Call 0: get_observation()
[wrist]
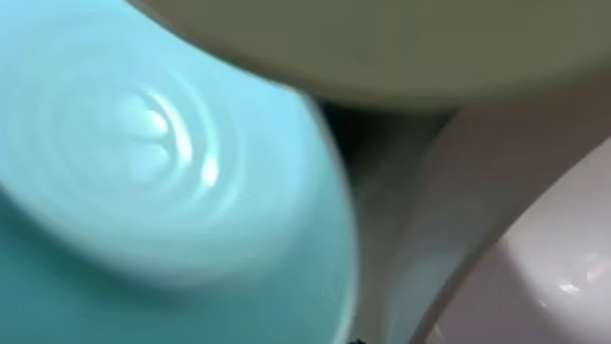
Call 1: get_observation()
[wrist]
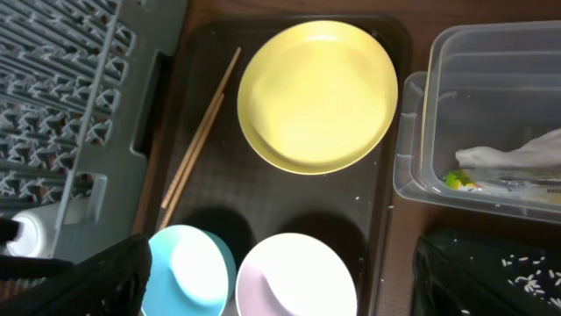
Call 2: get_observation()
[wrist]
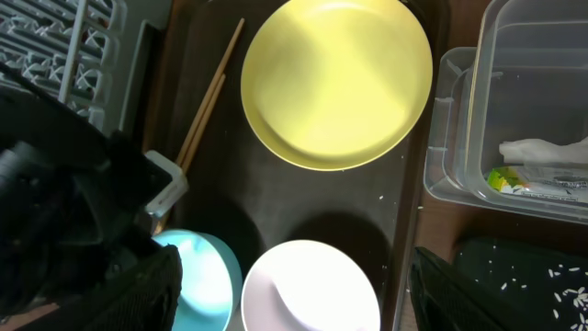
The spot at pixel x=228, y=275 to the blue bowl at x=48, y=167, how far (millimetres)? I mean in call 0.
Roughly 51 millimeters
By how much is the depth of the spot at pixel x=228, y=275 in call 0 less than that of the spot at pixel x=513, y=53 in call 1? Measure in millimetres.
74 millimeters
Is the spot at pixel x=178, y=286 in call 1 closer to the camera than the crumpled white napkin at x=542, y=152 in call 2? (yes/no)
No
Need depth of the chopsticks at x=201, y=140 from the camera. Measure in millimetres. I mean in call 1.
Roughly 381 millimeters
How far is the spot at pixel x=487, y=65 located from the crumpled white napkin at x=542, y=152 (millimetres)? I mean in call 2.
Roughly 106 millimeters
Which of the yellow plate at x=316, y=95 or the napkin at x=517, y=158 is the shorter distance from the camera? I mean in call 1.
The napkin
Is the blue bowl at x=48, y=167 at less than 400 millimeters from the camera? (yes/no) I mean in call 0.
Yes
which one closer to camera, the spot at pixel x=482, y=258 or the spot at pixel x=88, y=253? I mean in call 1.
The spot at pixel x=482, y=258
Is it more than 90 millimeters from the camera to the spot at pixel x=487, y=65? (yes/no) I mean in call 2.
Yes
